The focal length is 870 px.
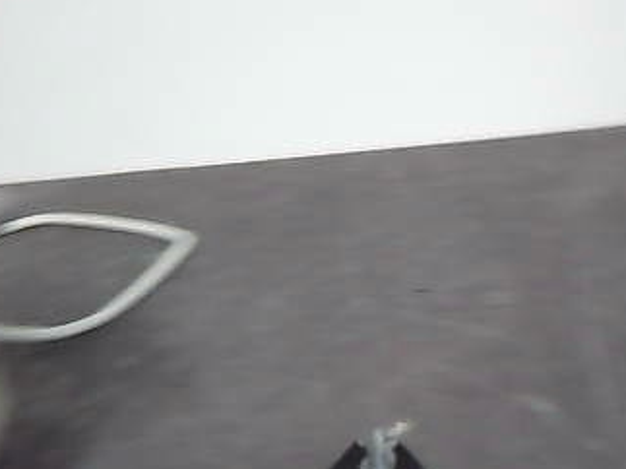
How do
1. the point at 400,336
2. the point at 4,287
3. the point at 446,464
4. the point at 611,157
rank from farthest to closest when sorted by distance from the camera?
the point at 611,157 → the point at 4,287 → the point at 400,336 → the point at 446,464

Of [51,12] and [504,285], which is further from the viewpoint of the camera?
[51,12]

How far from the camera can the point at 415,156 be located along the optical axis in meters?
0.745

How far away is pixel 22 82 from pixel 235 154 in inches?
7.04

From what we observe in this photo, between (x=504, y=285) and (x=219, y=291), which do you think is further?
(x=219, y=291)

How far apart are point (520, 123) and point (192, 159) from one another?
11.23 inches

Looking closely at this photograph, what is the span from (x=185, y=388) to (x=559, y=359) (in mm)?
186

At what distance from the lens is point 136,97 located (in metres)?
0.754

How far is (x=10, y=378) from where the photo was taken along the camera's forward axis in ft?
1.524

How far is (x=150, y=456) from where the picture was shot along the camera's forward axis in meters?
0.388

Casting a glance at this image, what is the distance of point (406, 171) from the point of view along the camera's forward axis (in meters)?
0.710

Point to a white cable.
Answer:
(173,254)

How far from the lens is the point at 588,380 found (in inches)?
15.76

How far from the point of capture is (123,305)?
52.6cm

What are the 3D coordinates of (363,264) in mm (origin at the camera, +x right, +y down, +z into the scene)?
(32, 19, 551)

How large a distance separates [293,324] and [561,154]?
328 mm

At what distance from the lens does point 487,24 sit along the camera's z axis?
711 mm

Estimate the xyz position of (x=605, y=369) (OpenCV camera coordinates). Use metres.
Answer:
(0.141, 0.065, 0.407)
